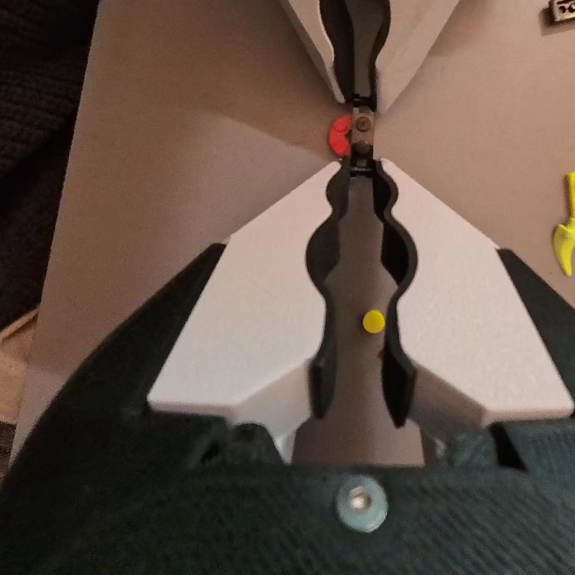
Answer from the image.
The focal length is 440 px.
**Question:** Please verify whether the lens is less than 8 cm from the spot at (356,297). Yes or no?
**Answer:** No

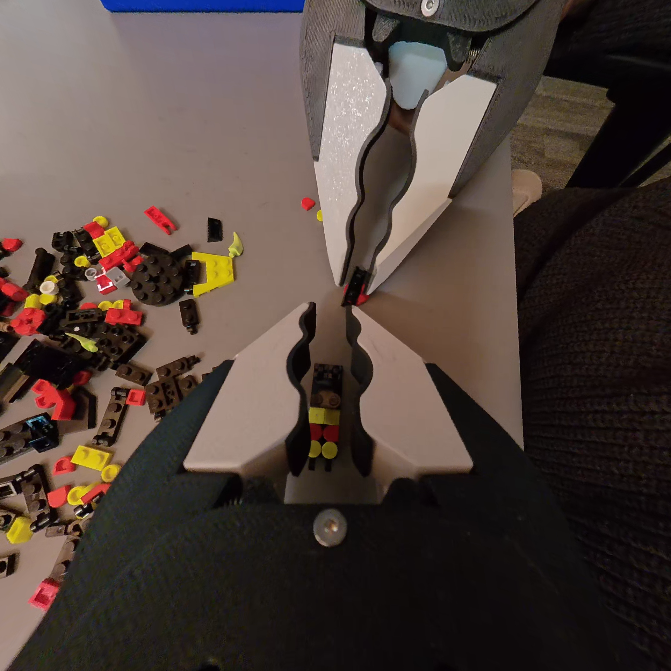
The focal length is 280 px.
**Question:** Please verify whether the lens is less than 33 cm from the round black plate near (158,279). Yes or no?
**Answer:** Yes

